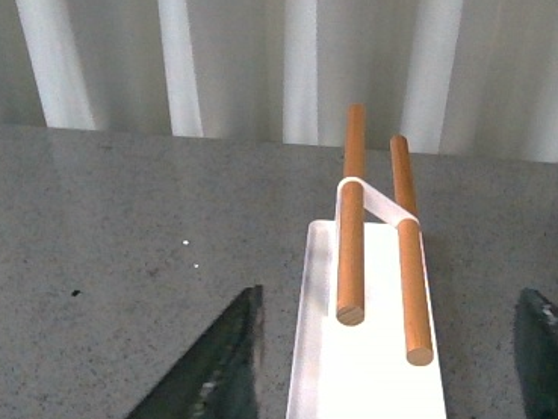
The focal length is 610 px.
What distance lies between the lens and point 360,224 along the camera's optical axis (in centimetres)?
37.2

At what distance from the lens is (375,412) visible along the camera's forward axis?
1.338 feet

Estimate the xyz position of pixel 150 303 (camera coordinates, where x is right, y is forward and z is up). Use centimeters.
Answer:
(-10.4, 50.5, -7.6)

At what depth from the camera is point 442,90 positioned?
26.35 inches

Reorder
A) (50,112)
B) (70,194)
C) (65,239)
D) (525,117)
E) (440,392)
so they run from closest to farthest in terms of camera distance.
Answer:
(440,392) < (65,239) < (70,194) < (525,117) < (50,112)

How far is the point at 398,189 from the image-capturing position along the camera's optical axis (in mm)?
446

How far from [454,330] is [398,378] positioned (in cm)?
7.4

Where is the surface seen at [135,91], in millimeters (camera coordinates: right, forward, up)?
(-180, 772, 150)

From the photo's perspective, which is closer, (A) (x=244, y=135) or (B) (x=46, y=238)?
(B) (x=46, y=238)

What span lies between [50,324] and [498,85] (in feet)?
1.731

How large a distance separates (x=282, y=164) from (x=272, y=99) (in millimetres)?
96

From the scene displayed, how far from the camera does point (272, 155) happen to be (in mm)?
715

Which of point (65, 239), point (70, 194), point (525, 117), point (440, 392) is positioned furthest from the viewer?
point (525, 117)

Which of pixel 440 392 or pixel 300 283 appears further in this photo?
pixel 300 283

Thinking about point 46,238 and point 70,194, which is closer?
point 46,238

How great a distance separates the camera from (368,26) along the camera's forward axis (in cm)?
65.1

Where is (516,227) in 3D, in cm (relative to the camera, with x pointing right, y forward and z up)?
(23.9, 59.1, -1.8)

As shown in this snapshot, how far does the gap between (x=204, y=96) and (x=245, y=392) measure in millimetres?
645

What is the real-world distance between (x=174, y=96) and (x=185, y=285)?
285 mm

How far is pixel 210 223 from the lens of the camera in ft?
1.963

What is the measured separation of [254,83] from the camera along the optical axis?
0.740 metres

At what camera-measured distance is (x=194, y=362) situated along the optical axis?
0.266 ft

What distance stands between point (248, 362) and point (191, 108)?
657 mm
